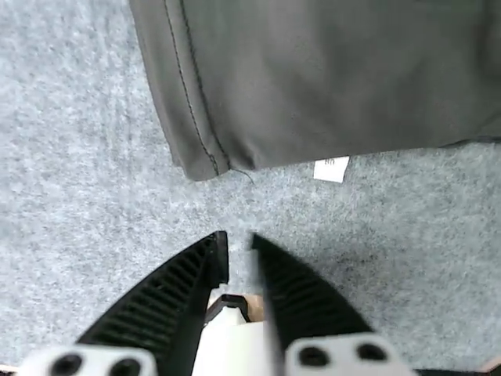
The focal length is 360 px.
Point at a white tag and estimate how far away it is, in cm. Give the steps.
Position in the image: (333, 168)
Edge pixels: (315, 165), (345, 170)
Size in pixels = sqrt((345 - 315)^2 + (170 - 165)^2) = 30 px
Physical size ≈ 1.6 cm
Depth = focal length * physical size / size in pixels = 360 * 1.6 / 30 = 19.2 cm
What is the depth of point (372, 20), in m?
0.152
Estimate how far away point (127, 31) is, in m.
0.155
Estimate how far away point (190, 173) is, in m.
0.185
